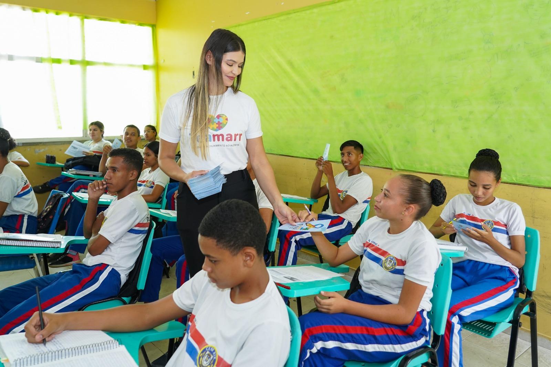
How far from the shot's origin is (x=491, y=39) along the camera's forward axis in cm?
277

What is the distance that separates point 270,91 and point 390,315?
3.45 metres

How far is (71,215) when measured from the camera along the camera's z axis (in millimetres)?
3979

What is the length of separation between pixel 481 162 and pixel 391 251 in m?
0.97

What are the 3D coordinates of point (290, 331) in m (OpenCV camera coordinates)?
(0.04, 0.37, 1.08)

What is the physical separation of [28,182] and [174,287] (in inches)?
50.7

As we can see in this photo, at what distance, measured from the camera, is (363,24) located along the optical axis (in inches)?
140

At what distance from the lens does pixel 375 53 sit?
11.4ft

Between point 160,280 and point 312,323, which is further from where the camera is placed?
point 160,280

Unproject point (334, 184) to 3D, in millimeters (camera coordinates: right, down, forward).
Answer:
(465, 10, 3426)

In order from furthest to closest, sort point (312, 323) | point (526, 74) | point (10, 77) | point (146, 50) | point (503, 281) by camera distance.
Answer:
point (146, 50) > point (10, 77) > point (526, 74) > point (503, 281) > point (312, 323)

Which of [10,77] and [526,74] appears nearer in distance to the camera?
[526,74]

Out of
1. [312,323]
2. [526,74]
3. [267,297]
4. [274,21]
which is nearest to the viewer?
[267,297]

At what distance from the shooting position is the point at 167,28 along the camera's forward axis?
21.1ft

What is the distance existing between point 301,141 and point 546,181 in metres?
2.18

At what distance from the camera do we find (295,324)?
1.07m

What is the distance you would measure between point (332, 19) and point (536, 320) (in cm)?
283

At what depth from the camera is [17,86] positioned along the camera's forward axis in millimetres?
5723

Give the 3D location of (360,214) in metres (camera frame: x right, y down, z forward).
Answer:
(0.66, 0.24, 3.35)

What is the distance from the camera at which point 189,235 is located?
1.79 metres

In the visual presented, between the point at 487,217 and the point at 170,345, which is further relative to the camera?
the point at 487,217

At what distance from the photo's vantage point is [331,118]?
390 centimetres

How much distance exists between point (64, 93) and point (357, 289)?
5.59 metres
